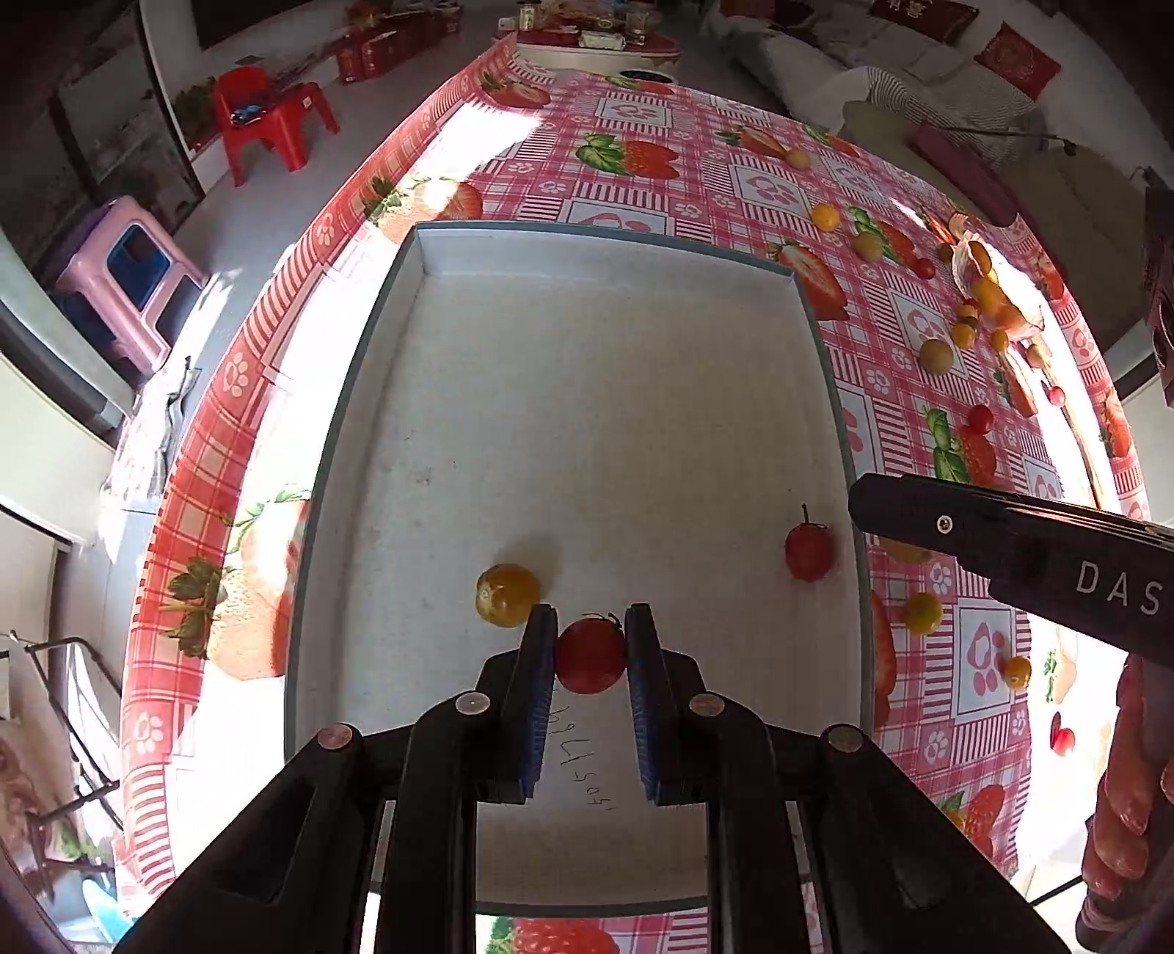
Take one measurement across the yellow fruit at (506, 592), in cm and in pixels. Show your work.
Actual span ≈ 2.3 cm
Endpoints: (487, 621), (524, 567)
Span in pixels = √((524 - 487)² + (621 - 567)²) = 65 px
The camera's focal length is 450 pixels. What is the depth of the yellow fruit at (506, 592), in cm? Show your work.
Distance from the camera = focal length · actual span / span in pixels = 450 · 2.3 / 65 = 15.9 cm
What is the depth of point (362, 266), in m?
0.21
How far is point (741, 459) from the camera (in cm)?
20.0
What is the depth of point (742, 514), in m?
0.19
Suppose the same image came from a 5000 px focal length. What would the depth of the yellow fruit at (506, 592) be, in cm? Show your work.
Distance from the camera = focal length · actual span / span in pixels = 5000 · 2.3 / 65 = 176.9 cm
